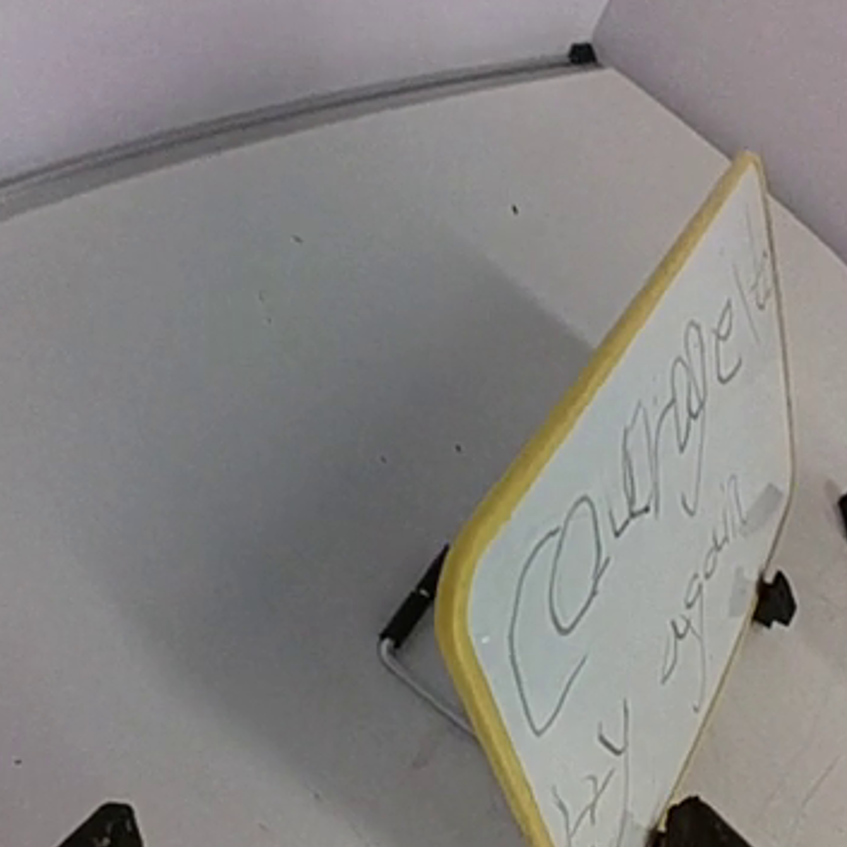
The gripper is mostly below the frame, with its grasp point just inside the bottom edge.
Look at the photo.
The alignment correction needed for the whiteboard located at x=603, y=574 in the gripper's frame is 6 centimetres to the right and 5 centimetres down.
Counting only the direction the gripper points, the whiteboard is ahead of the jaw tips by 13 centimetres.
